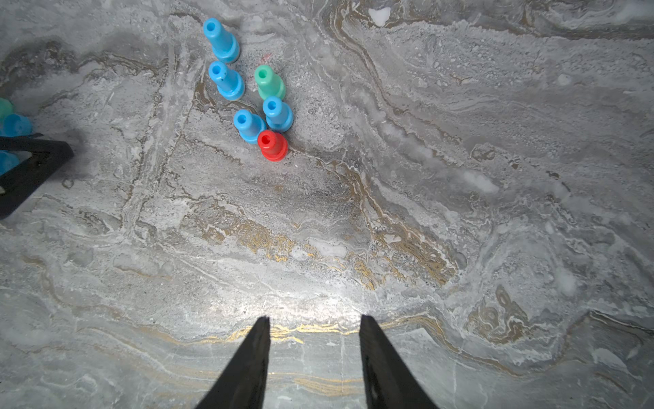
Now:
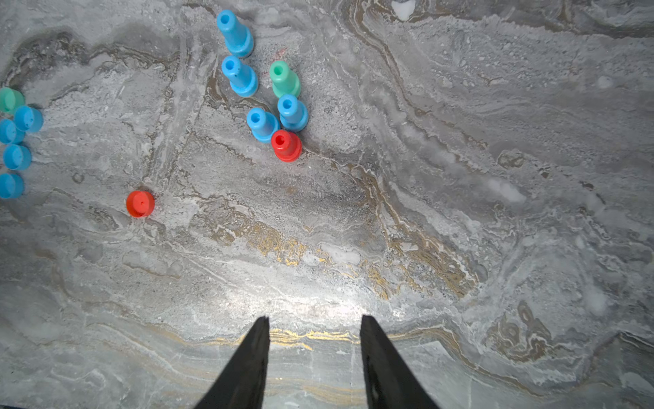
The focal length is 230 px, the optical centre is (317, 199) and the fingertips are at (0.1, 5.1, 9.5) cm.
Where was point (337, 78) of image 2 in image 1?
[320, 80]
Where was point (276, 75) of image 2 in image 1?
[260, 78]
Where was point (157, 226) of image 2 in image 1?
[147, 228]
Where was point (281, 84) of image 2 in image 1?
[266, 87]
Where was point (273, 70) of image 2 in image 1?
[257, 74]
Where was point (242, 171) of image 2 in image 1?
[231, 172]
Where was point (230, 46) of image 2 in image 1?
[217, 52]
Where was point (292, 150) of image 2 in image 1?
[278, 149]
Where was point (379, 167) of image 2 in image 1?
[362, 163]
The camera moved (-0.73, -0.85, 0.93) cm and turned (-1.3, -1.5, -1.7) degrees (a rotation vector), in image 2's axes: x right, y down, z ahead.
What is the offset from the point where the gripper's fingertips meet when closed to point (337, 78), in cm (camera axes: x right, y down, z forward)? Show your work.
Same point in image 1: (320, 80)
Lens distortion: small
With the camera's turn undone = (320, 80) rotated by (1.3, 1.5, 1.7) degrees = (330, 73)
Parallax in x = 330 - 337 = -7 px, too small to triangulate
Estimated depth ≈ 22.0 cm
Right of the camera ≈ 2.0 cm
Down from the camera ≈ -10.9 cm
From the fingertips = (right, down, depth) - fingertips = (2.0, -10.9, 22.0) - (0.1, 5.1, 9.5) = (1.9, -16.0, 12.5) cm
Between the fingers? no
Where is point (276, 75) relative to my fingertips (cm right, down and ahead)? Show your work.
Same point in image 1: (260, 78)
Lens distortion: small
With the camera's turn undone = (260, 78) rotated by (1.3, 1.5, 1.7) degrees = (269, 70)
Parallax in x = 269 - 276 = -7 px, too small to triangulate
Estimated depth ≈ 19.1 cm
Right of the camera ≈ -3.4 cm
Down from the camera ≈ -9.7 cm
From the fingertips = (right, down, depth) - fingertips = (-3.4, -9.7, 19.1) - (0.1, 5.1, 9.5) = (-3.5, -14.8, 9.6) cm
Between the fingers? no
